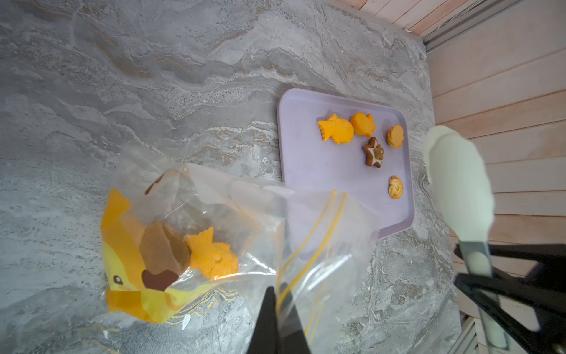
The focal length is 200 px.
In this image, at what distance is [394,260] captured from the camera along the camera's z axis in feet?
1.240

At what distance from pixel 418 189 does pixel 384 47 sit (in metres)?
0.288

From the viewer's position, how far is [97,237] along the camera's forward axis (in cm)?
16.4

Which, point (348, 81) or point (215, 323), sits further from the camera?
point (348, 81)

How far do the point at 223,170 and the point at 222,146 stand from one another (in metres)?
0.025

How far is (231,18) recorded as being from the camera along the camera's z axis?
235 mm

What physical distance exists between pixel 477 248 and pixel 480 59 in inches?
20.54

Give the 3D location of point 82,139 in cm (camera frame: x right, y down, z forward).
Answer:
(-16.1, -3.2, 16.3)

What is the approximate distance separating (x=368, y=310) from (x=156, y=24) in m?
0.461

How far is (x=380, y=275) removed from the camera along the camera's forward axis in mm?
353

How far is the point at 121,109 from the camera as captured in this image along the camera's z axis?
177mm

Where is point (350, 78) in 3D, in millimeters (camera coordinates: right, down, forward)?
(124, -164, 340)

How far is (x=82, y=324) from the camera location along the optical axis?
0.157 m

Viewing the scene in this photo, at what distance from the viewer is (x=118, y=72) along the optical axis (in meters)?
0.178

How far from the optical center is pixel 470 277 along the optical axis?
0.188 m

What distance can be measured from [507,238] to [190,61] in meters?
0.745

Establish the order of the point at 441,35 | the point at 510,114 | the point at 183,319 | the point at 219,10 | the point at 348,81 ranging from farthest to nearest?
1. the point at 441,35
2. the point at 510,114
3. the point at 348,81
4. the point at 219,10
5. the point at 183,319

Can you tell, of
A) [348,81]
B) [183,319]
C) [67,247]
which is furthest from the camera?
[348,81]

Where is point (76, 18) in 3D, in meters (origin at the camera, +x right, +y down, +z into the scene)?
(-0.168, -0.127, 0.165)

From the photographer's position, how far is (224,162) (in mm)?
221

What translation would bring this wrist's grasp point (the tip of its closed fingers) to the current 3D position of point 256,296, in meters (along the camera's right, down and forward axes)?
(-0.025, 0.075, 0.134)

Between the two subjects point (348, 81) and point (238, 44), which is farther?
point (348, 81)

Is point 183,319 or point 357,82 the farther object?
point 357,82

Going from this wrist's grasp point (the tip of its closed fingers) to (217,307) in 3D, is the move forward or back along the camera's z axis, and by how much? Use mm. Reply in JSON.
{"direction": "forward", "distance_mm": 114}

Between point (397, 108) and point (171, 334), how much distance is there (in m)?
0.500

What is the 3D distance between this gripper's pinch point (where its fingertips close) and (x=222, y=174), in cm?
15.0

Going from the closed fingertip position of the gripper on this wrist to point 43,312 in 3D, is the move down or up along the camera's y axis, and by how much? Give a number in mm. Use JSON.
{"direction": "down", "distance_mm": 41}
